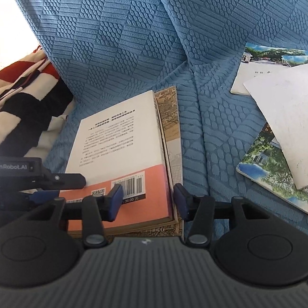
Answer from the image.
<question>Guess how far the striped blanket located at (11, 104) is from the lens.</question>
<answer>35.2 centimeters</answer>
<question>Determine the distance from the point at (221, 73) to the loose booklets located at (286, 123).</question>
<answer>16.7 centimeters</answer>
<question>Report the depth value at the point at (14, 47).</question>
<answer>119.4 centimeters</answer>
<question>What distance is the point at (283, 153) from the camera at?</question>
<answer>15.1 centimeters</answer>
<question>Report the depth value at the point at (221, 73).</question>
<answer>28.6 centimeters</answer>
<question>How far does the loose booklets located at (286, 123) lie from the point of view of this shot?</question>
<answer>16.7 centimeters</answer>
